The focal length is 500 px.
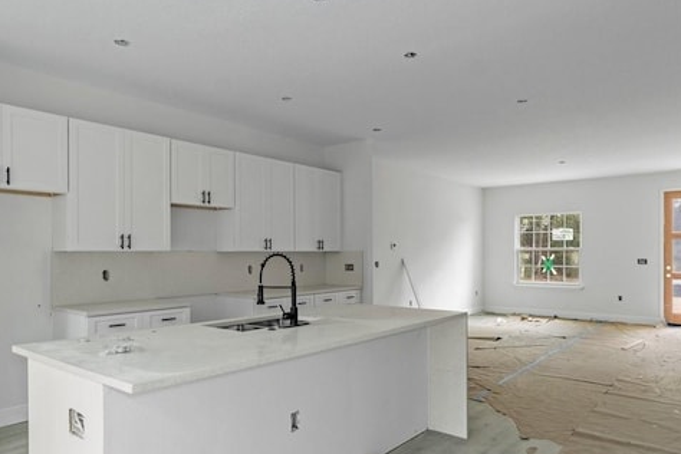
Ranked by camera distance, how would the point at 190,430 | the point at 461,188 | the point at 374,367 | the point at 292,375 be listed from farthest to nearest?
the point at 461,188 → the point at 374,367 → the point at 292,375 → the point at 190,430

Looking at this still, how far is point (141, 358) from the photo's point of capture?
198 cm

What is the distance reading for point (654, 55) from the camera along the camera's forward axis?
144 inches

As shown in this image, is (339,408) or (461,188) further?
(461,188)

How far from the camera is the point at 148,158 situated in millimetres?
4322

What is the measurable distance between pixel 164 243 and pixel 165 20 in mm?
2030

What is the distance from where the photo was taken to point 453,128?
5.68 meters

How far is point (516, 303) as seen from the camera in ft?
33.4

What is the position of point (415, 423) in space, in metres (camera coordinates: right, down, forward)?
(0.54, 1.40, 3.49)

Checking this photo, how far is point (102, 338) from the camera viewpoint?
2.37 meters

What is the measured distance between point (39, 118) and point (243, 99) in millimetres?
1693

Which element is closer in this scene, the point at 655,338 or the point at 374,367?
the point at 374,367

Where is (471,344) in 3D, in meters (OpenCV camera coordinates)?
(1.80, 1.61, 6.79)

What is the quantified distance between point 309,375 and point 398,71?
8.10 feet

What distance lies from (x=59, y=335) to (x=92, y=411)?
8.39ft

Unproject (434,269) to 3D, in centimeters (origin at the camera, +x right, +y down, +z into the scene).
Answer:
(168, 77, 894)

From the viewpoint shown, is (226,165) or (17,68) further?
(226,165)

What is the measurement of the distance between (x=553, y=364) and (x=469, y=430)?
2.55m

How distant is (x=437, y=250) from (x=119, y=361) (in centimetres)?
762

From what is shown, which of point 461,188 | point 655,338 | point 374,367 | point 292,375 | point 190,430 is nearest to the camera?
point 190,430

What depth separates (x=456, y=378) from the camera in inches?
140

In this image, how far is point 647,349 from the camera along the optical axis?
6.52 meters

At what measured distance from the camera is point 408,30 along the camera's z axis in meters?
3.22
